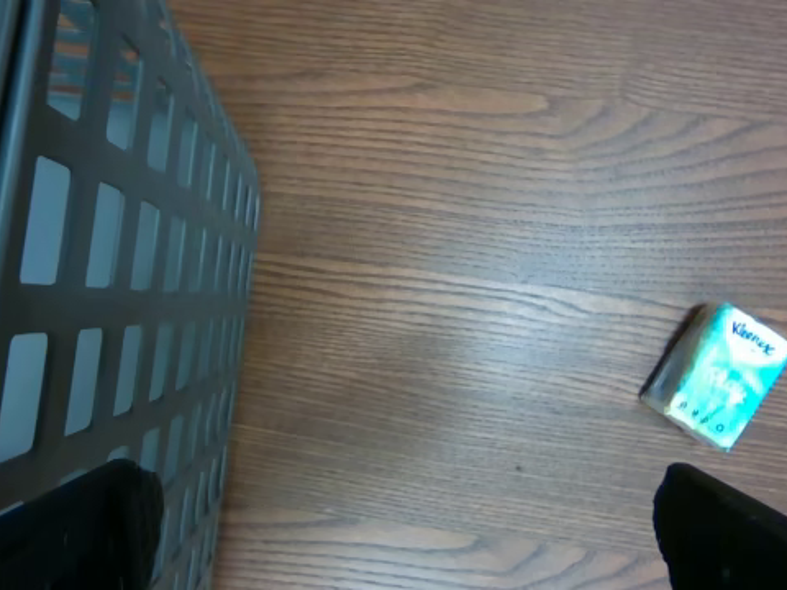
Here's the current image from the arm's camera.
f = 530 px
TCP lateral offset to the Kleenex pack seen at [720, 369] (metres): 0.18 to the right
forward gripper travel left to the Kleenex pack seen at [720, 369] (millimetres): 186
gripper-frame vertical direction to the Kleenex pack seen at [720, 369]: down
